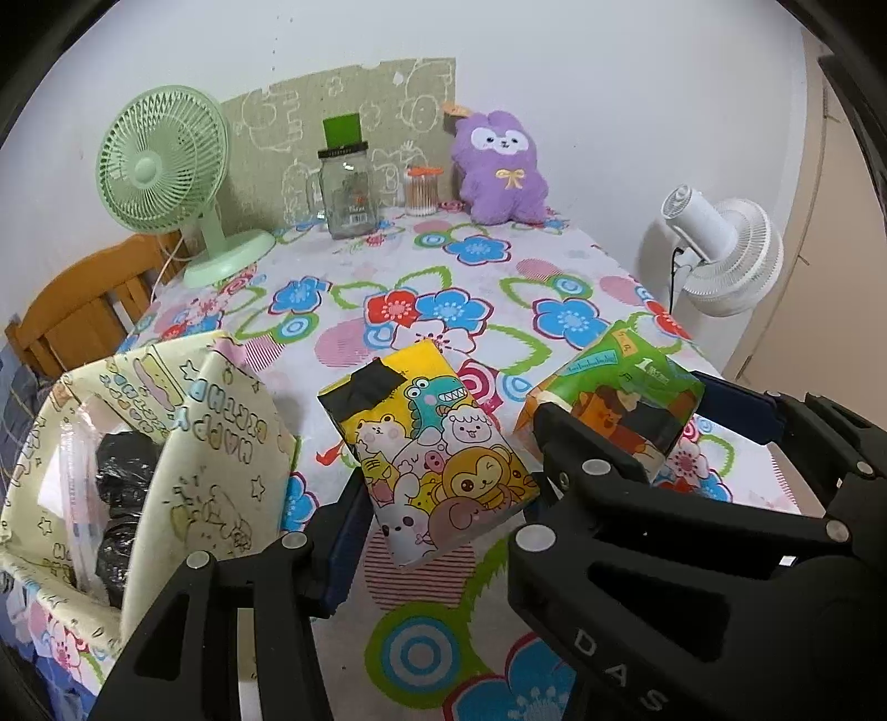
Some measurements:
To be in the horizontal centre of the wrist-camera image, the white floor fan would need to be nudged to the left.
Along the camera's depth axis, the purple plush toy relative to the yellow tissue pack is farther.
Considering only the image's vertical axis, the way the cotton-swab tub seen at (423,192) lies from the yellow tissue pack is up.
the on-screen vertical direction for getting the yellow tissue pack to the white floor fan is up
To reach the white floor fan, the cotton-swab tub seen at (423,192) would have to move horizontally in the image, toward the right.
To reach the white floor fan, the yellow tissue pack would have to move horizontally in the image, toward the right.
